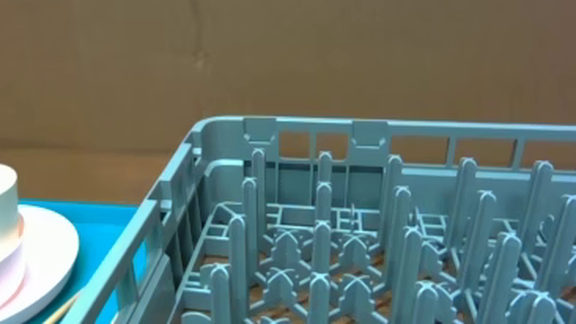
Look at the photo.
Of the two, the spot at pixel (339,10) and the spot at pixel (485,125), the one nearest the camera is the spot at pixel (485,125).
The distance from the camera to the spot at pixel (457,29) is 0.550 m.
The estimated depth of the spot at pixel (313,29) from the camera is 0.562 m.
The camera is separated from the spot at pixel (246,197) by 0.394 m.
The actual distance between the spot at pixel (339,10) and the spot at pixel (246,197) is close to 0.258 m.
Along the camera's viewing axis, the spot at pixel (463,125) is 0.444 m out.
The distance between the lens and the spot at pixel (384,156) is 0.460 m.
